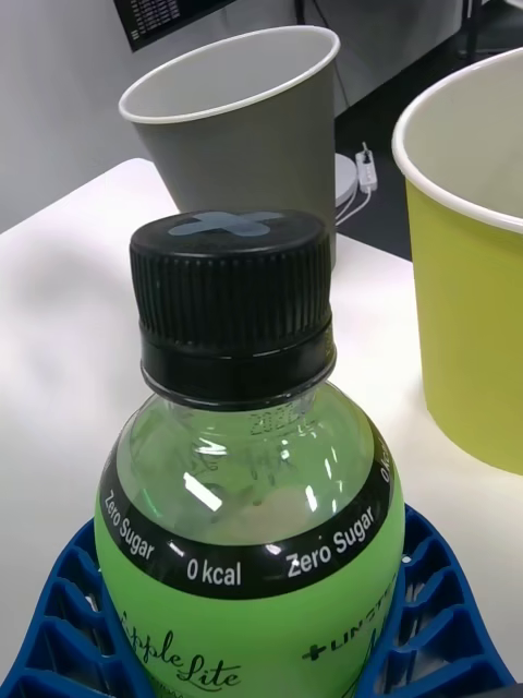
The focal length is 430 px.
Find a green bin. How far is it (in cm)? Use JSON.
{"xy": [479, 305], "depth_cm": 21.4}
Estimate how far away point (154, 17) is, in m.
1.253
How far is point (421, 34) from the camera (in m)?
2.629
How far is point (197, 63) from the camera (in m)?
0.464
